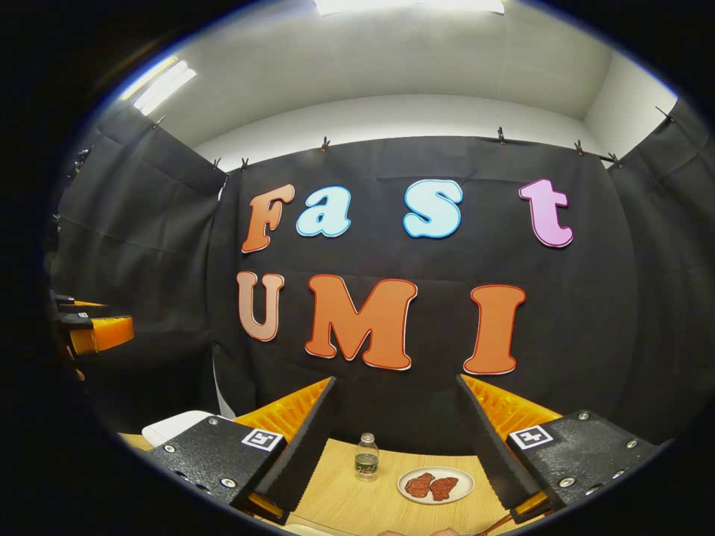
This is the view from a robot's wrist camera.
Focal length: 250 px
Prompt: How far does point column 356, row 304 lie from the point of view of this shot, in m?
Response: Depth: 0.702 m.

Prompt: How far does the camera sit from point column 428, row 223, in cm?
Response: Roughly 67.1 cm from the viewpoint.

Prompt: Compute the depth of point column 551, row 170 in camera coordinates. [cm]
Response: Looks like 57.3 cm.

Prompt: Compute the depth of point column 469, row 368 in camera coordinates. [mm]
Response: The camera is 559 mm from point column 469, row 368.

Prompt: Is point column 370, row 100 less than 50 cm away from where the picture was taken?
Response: no

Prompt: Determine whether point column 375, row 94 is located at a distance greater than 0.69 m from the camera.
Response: yes

